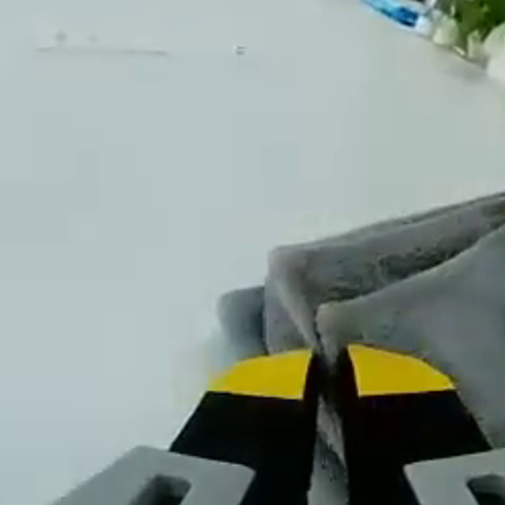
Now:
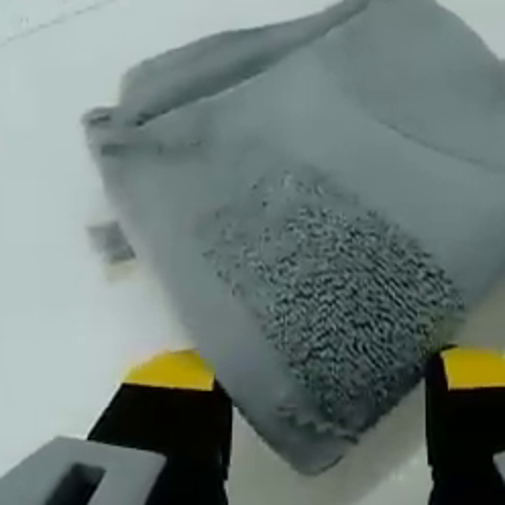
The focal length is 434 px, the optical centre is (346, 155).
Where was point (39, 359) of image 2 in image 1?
[54, 258]
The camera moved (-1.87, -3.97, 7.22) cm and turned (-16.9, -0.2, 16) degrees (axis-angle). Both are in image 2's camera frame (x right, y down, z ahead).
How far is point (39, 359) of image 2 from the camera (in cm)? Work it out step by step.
Match in image 1: (54, 258)
Lens distortion: too large to triangulate
Depth by eye: about 11.8 cm
